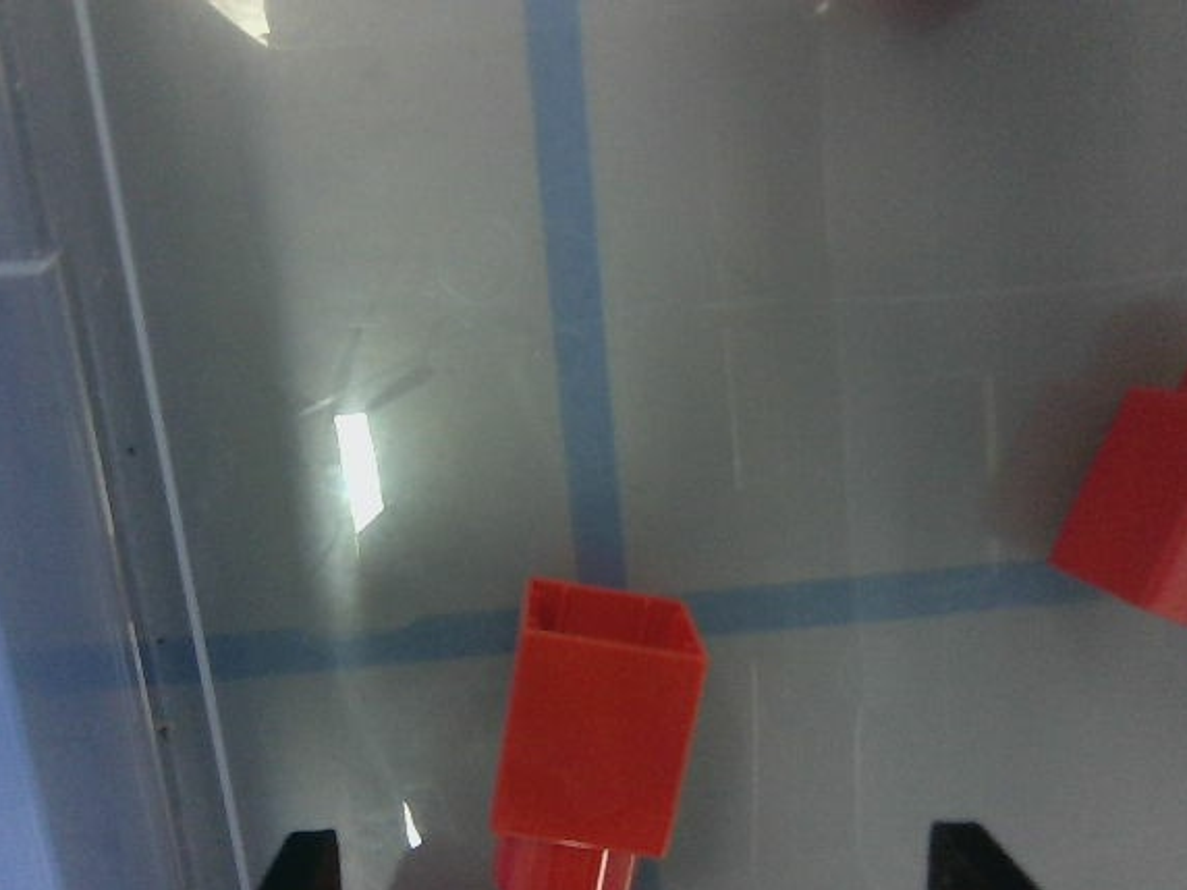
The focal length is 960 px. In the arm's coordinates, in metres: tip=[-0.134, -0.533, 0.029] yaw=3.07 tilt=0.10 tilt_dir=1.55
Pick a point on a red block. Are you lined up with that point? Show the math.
Red block: pixel (592, 739)
Going straight down, the gripper lands at: (625, 830)
Gap right in the image ≈ -0.006 m
Gap up in the image ≈ 0.016 m
Image right, in the arm's axes = (cos(yaw), sin(yaw)) = (cos(3.07), sin(3.07)) = (-0.997, 0.072)
Image up, in the arm's axes = (-sin(yaw), cos(yaw)) = (-0.072, -0.997)
Move = gap right · image right + gap up · image up = -0.006 · (-0.997, 0.072) + 0.016 · (-0.072, -0.997) = (0.005, -0.016) m
New position = tip + move = (-0.134, -0.533) + (0.005, -0.016) = (-0.129, -0.549) m
Length of the move = √(0.005² + (-0.016)²) = 0.017 m
Lined up (within 0.02 m)? 0.017 < 0.02, so yes
